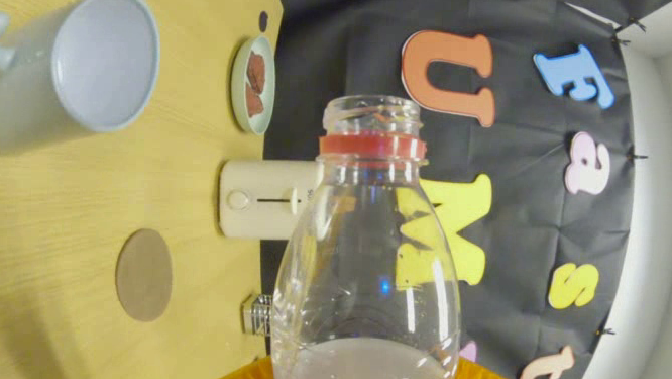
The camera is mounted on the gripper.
[request] Between pixel 436,281 and pixel 252,111, which is at greater depth?
[reply] pixel 252,111
[request] Between pixel 157,116 and pixel 422,267, which is at greater depth?
[reply] pixel 157,116
[request] Between pixel 404,321 and pixel 170,281, which is at greater depth?
[reply] pixel 170,281
[request] camera to pixel 158,352 distance pls
A rough figure will do.
[reply] approximately 254 mm
[request] What's the 3D distance pixel 170,281 to pixel 436,281? A rough figure will do.
[reply] approximately 309 mm
[request] Using depth, how far is pixel 404,321 from pixel 422,267? A rough figure will do.
[reply] approximately 17 mm
[request] Estimate the true distance between pixel 252,111 and pixel 158,352. A rough figure will do.
[reply] approximately 458 mm
